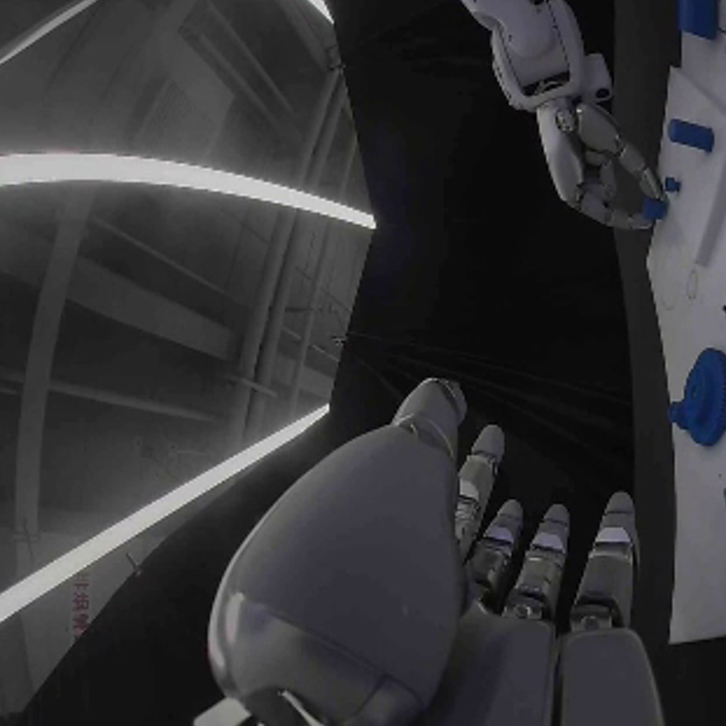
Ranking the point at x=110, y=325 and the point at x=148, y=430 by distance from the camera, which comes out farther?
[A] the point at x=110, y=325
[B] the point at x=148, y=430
[B] the point at x=148, y=430

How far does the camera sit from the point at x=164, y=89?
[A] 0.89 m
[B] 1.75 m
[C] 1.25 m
[B] 1.75 m

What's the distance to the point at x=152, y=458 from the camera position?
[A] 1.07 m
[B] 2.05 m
[B] 2.05 m

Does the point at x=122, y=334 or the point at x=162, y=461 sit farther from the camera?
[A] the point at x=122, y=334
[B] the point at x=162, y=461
[B] the point at x=162, y=461

